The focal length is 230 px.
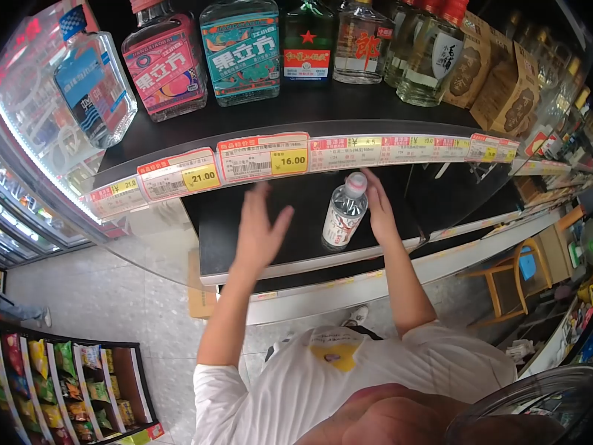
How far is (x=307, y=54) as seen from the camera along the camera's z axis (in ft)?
0.60

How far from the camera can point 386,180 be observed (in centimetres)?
58.1

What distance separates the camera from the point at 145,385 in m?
1.20

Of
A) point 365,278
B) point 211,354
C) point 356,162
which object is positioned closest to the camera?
point 356,162

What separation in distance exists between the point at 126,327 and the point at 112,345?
0.23 m

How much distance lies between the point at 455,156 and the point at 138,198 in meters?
0.32

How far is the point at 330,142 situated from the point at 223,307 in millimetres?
329

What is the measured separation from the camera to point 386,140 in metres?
0.18

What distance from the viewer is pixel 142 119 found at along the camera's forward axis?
0.691ft

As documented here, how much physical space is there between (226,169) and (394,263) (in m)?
0.36

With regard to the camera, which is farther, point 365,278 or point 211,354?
point 365,278

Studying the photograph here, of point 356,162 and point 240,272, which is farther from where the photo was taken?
point 240,272

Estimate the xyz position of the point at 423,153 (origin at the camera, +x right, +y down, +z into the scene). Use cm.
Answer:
(12.3, -6.9, 19.0)

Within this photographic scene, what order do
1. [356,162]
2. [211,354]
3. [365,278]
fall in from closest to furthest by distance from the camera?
[356,162]
[211,354]
[365,278]

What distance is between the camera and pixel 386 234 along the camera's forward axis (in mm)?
414

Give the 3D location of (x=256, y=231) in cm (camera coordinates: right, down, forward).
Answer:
(-6.8, 1.6, 38.5)

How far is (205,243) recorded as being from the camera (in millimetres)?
517

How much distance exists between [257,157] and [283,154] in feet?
0.07

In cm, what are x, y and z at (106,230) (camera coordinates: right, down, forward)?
(-188.8, 5.4, 166.9)

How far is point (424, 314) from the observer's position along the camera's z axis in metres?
0.40

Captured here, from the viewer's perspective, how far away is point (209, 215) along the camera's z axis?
538 millimetres

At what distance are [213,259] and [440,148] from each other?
48.2 cm

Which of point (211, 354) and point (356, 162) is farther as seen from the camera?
point (211, 354)
